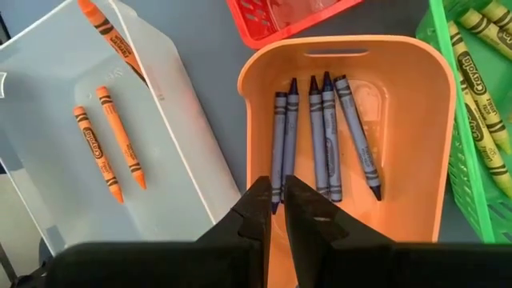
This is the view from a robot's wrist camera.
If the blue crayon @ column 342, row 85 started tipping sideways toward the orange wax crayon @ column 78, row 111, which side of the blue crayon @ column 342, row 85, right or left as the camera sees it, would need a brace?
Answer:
left
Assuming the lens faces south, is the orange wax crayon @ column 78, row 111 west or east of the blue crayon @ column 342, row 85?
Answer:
east
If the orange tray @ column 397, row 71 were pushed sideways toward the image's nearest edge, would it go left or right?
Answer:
right
